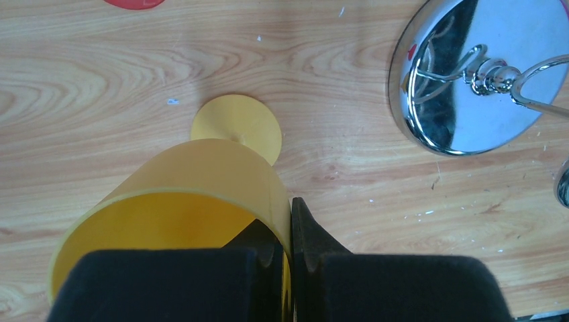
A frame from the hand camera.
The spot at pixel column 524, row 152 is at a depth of 28.8 cm.
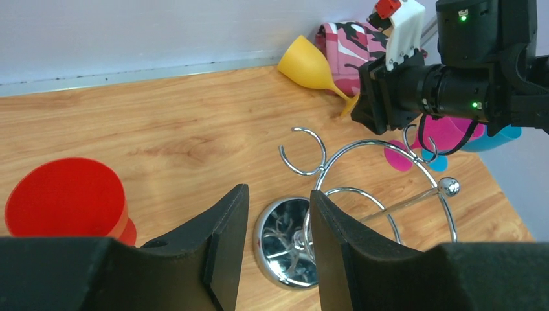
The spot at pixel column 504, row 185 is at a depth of 74.0 cm.
